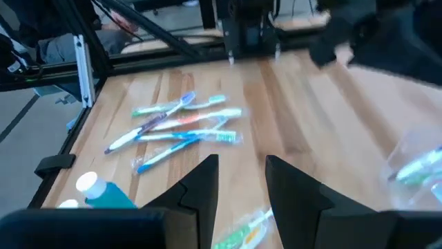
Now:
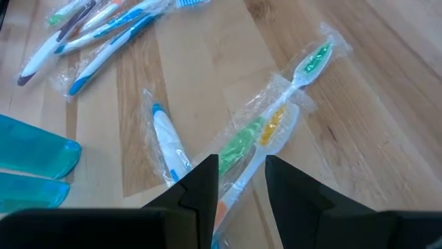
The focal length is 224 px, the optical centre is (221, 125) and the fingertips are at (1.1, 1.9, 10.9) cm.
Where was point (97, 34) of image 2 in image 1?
[162, 138]
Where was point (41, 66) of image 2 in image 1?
[122, 145]
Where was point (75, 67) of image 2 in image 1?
[144, 155]
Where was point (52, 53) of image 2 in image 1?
[131, 140]
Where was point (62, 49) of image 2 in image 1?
[137, 138]
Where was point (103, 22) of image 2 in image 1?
[168, 131]
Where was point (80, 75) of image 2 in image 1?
[146, 162]
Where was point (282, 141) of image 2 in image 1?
[255, 246]
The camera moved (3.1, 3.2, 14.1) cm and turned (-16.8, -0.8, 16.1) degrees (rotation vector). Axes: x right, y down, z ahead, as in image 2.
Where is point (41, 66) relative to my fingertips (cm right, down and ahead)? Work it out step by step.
Match in image 1: (122, 145)
Lens distortion: small
Corrected for the turn = (122, 145) rotated by (16.8, 0.8, -16.1) degrees = (126, 106)
Parallax in x = 126 − 41 = 85 px
Pixels from centre = 126 − 221 = -95 px
Depth = (focal length × move right − pixels from centre × move ahead) ÷ parallax = (224 × 3.1 − (-95) × 14.1) ÷ 85 = (694.4 − (-1339.5)) ÷ 85 = 2033.9 ÷ 85 = 23.9 cm
Right of the camera ≈ -19.5 cm
Down from the camera ≈ -6.4 cm
From the fingertips = (right, down, depth) − fingertips = (-19.5, -6.4, 23.9) − (1.1, 1.9, 10.9) = (-20.6, -8.3, 13.0) cm
If I closed now, would that point be between the fingertips? no
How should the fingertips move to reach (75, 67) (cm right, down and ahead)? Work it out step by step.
Match in image 1: (144, 155)
Lens distortion: small
Corrected for the turn = (144, 155) rotated by (16.8, 0.8, -16.1) degrees = (150, 109)
Parallax in x = 150 − 75 = 75 px
Pixels from centre = 150 − 221 = -71 px
Depth = (focal length × move right − pixels from centre × move ahead) ÷ parallax = (224 × 3.1 − (-71) × 14.1) ÷ 75 = (694.4 − (-1001.1)) ÷ 75 = 1695.5 ÷ 75 = 22.6 cm
Right of the camera ≈ -14.9 cm
Down from the camera ≈ -5.9 cm
From the fingertips = (right, down, depth) − fingertips = (-14.9, -5.9, 22.6) − (1.1, 1.9, 10.9) = (-16.0, -7.8, 11.7) cm
If I closed now, would that point be between the fingertips? no
